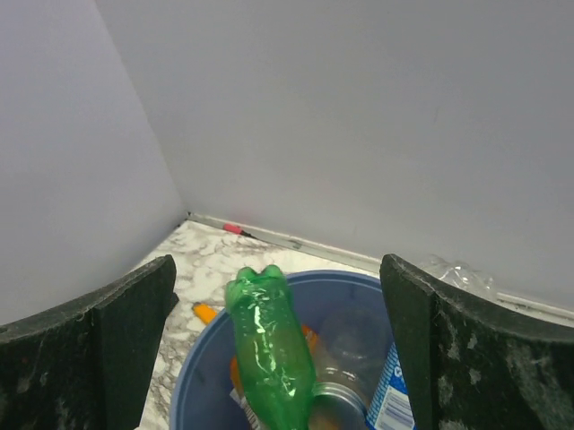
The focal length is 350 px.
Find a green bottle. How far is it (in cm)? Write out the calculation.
Pixel: (273, 356)
Edges: (236, 356), (306, 342)
Size in pixels = √((306 - 236)² + (356 - 342)²) = 71 px
Real size ≈ 5.8 cm
Distance from the camera = focal length × real size / size in pixels = 350 × 5.8 / 71 = 28.6 cm
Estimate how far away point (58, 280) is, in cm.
74.0
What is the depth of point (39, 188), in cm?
67.3
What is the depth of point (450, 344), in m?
0.085
